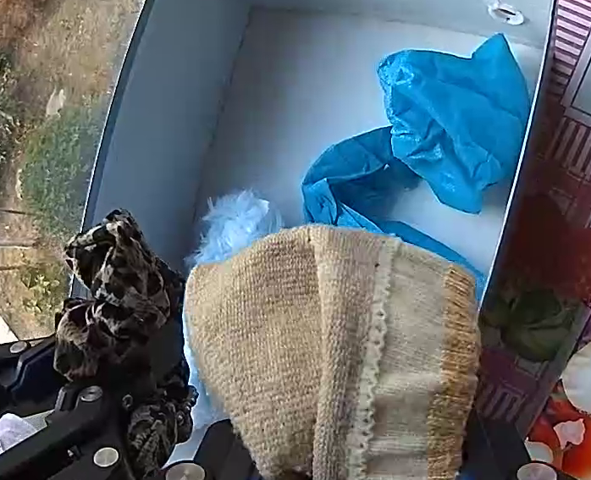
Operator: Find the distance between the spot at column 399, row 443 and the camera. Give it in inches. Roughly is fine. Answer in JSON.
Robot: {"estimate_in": 3}
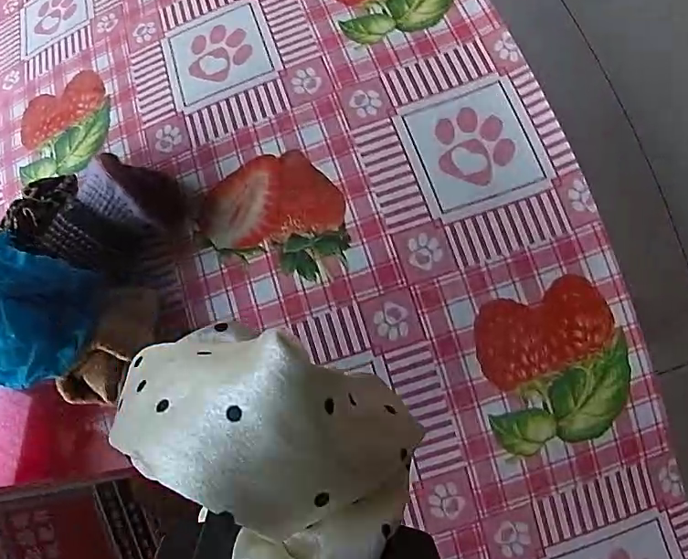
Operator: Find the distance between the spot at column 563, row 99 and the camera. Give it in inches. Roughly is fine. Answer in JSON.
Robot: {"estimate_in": 35}
